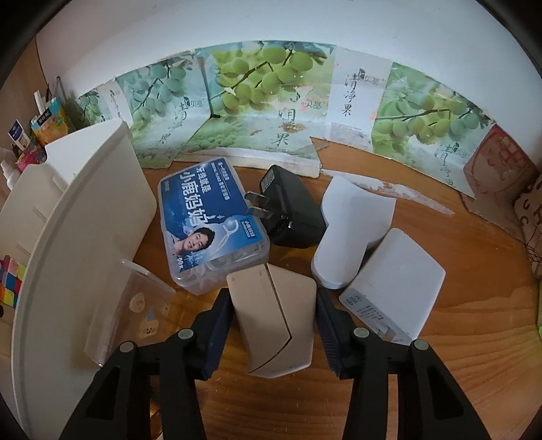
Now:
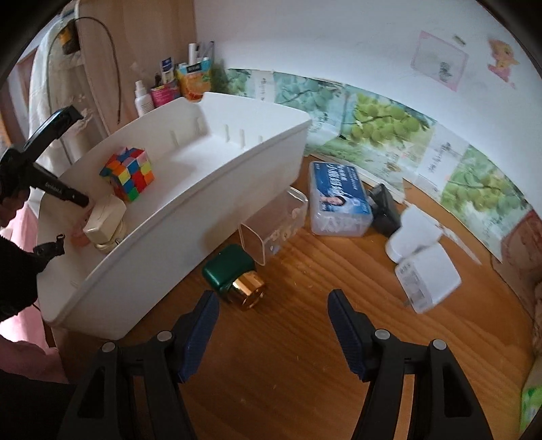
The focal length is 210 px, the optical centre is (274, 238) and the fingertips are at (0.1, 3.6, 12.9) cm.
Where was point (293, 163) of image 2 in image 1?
[133, 197]
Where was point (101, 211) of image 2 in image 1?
out of view
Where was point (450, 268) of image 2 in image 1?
[426, 270]
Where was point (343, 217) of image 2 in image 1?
[216, 266]
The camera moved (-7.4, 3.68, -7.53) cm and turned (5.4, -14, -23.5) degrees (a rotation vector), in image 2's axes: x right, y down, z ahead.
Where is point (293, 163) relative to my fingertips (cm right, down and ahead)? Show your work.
In image 1: (133, 197)
Lens distortion: too large to triangulate
Depth by eye: about 21.6 cm
Right of the camera: about 2.1 cm
Down from the camera: about -8.2 cm
Offset = (right, down, depth) - fingertips = (2.1, -8.2, 21.6) - (0.1, 3.6, 12.9) = (2.0, -11.8, 8.7) cm
Between the fingers? no
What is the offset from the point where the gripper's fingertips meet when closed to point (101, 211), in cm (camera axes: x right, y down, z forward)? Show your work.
In image 1: out of view, so can't triangulate
Depth by eye: about 17.8 cm
Right of the camera: about -19.7 cm
Down from the camera: about -3.2 cm
Offset = (right, down, depth) - fingertips = (-19.7, -3.2, 17.8) - (0.1, 3.6, 12.9) = (-19.8, -6.8, 4.9) cm
Between the fingers? no
